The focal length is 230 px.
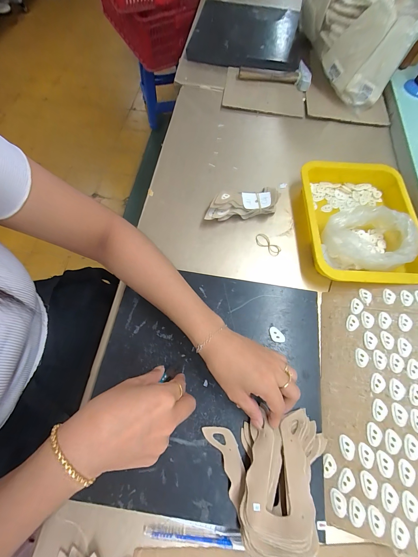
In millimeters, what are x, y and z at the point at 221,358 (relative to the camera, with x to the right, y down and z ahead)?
(15, 92, 269)

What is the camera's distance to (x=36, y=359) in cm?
32.3

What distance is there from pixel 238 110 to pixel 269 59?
6.92 inches

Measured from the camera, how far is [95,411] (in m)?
0.207

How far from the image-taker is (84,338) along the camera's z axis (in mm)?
380

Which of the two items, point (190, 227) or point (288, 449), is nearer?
point (288, 449)

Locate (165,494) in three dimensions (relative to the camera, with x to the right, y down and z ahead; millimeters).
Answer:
(-50, 250, 271)

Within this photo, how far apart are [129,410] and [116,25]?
5.232 ft

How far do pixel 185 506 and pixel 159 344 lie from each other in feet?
0.606

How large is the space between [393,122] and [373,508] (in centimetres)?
76.4

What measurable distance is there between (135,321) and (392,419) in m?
0.372

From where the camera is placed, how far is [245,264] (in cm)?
41.3

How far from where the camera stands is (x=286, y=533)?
0.240m

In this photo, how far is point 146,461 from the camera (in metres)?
0.219

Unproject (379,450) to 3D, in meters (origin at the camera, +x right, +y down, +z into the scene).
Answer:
(0.215, 0.217, 0.296)

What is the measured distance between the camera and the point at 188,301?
29.1 centimetres

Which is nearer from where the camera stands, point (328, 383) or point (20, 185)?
point (20, 185)

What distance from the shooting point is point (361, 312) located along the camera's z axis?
0.368 metres

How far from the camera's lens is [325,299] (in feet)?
1.296

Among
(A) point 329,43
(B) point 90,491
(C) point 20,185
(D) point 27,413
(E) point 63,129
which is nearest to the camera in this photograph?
(C) point 20,185

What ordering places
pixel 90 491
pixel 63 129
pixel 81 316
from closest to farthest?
pixel 90 491, pixel 81 316, pixel 63 129

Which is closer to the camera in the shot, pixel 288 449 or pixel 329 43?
pixel 288 449

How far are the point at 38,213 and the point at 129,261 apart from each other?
0.108 meters
